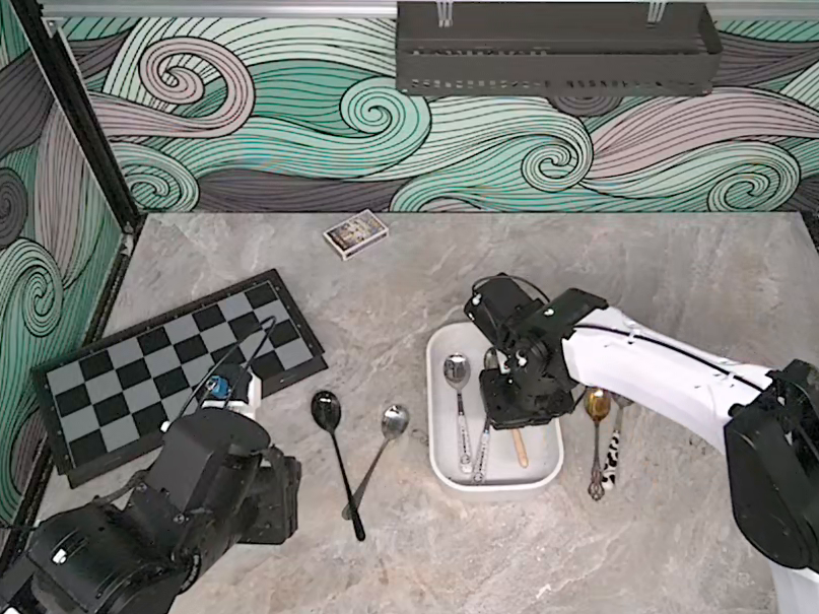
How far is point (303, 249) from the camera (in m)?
1.193
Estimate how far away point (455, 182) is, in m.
1.218
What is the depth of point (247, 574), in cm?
86.1
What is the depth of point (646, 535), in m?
0.894
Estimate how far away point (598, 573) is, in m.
0.865
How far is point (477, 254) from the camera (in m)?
1.191
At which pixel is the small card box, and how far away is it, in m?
(352, 234), 1.191 m
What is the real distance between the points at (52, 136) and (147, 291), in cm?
26.1
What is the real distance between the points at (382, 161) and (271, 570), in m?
0.630
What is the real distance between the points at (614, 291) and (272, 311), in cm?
52.1
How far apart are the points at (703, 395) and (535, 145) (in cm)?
69.7
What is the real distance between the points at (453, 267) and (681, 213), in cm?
41.7
